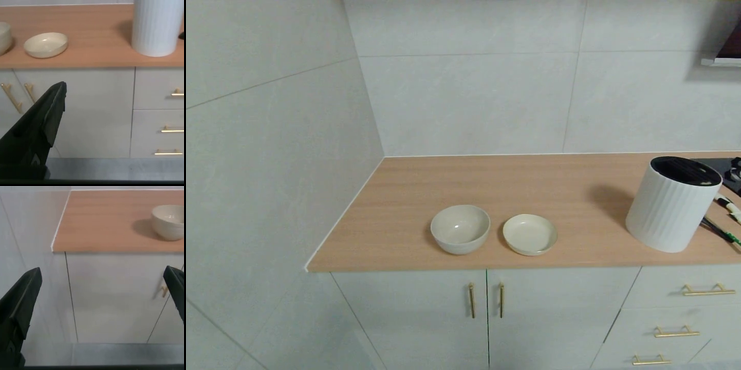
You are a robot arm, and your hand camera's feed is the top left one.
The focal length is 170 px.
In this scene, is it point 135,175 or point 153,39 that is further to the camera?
point 135,175

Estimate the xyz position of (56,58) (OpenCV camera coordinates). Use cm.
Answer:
(-10.8, -10.5, 53.7)

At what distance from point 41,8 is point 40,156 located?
0.974 metres

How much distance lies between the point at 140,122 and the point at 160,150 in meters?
0.308

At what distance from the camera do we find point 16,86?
634 mm

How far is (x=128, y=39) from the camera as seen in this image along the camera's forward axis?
0.594m

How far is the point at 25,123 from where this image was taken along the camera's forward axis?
0.091 meters

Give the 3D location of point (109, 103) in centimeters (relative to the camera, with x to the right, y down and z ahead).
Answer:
(6.9, 4.5, 64.4)

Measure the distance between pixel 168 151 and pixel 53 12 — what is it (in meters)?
0.957

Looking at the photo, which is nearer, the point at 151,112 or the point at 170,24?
the point at 170,24

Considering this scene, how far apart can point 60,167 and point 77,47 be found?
2.643 ft

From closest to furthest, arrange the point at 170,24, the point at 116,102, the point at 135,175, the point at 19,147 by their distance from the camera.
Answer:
1. the point at 19,147
2. the point at 170,24
3. the point at 116,102
4. the point at 135,175

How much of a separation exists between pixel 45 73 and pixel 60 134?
387 millimetres

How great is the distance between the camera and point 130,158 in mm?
983

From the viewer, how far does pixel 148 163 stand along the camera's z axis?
3.229 feet

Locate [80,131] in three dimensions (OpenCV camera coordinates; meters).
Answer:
(-0.048, 0.186, 0.808)

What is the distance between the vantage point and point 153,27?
1.431 feet

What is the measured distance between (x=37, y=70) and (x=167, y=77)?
0.425 m

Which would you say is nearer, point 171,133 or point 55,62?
point 55,62

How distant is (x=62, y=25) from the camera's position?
74.1cm

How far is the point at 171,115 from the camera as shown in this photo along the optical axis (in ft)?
2.168

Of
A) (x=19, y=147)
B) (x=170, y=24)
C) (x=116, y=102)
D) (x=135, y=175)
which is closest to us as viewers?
(x=19, y=147)

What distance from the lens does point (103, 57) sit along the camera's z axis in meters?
0.520
